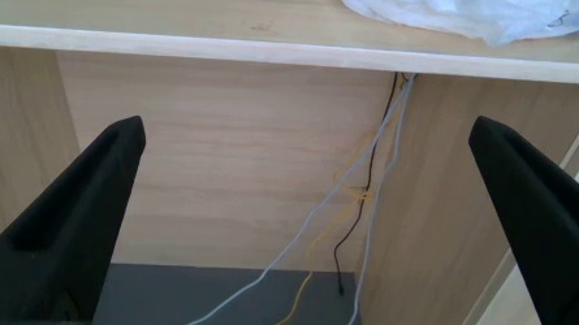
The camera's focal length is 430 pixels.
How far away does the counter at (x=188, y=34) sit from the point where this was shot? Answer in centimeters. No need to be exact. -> 37
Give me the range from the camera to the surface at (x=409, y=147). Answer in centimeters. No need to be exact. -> 89
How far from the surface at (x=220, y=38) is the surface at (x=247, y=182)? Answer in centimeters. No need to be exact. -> 72
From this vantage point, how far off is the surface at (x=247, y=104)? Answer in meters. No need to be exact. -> 0.92
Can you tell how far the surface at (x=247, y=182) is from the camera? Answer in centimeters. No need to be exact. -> 107
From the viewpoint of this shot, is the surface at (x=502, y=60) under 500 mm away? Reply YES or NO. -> YES
